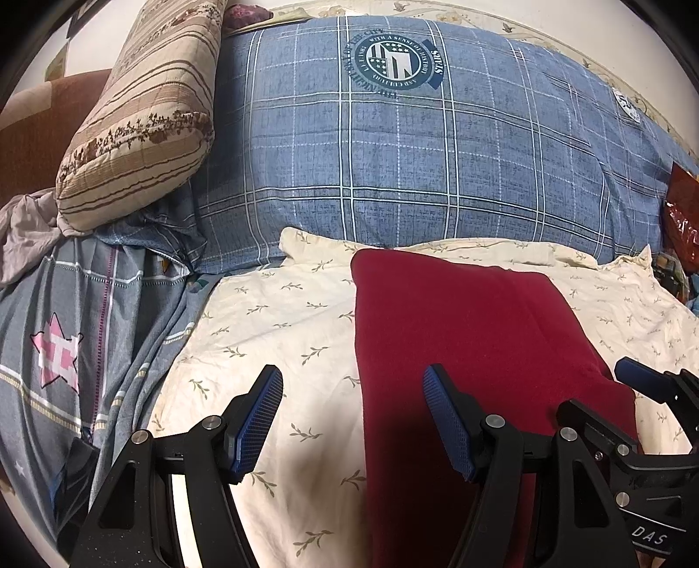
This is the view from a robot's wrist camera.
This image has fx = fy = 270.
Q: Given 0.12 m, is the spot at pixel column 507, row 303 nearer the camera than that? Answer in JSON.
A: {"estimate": false}
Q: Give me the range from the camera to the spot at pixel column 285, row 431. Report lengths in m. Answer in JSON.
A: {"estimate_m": 0.162}
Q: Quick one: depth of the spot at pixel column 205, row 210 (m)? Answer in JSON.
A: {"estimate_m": 0.362}
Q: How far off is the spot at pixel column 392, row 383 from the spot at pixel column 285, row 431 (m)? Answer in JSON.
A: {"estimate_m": 0.085}
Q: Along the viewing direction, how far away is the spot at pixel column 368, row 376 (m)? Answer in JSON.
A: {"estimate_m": 0.144}
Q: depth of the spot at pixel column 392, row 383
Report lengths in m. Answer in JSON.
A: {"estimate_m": 0.136}
